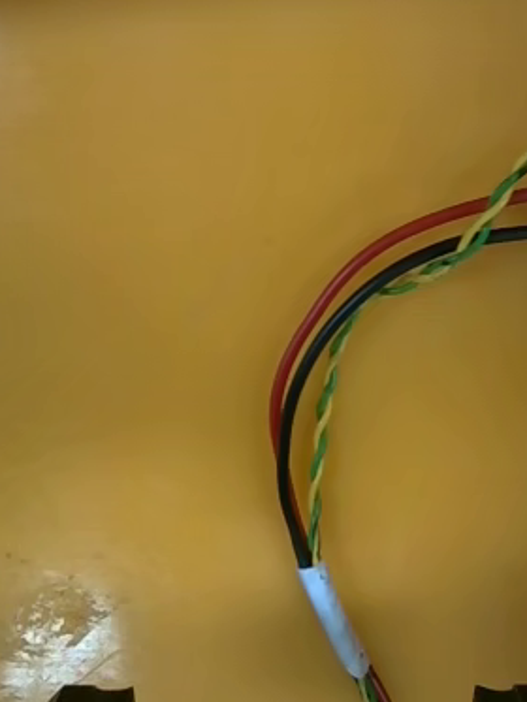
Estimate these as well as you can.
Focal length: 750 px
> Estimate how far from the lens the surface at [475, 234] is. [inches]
4.0 inches
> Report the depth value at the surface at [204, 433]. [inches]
4.7 inches
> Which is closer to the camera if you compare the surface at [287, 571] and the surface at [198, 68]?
the surface at [198, 68]
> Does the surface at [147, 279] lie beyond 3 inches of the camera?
yes
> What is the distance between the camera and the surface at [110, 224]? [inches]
4.4 inches
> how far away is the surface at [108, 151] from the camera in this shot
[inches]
4.3 inches
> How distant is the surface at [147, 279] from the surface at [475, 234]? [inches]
1.9 inches
